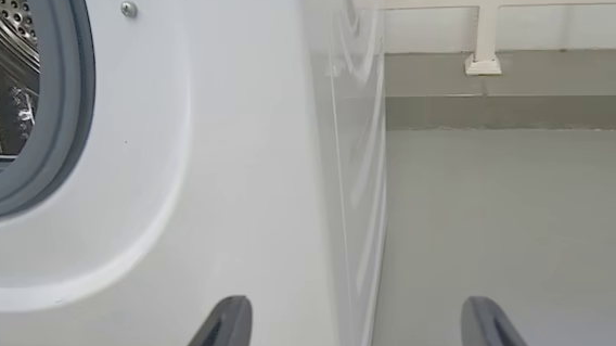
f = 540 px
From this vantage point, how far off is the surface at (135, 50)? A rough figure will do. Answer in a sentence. The surface at (135, 50) sits about 0.30 m away.
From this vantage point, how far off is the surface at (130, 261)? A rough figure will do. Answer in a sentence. The surface at (130, 261) sits about 0.37 m away.
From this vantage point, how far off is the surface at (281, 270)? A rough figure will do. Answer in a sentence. The surface at (281, 270) sits about 0.34 m away.
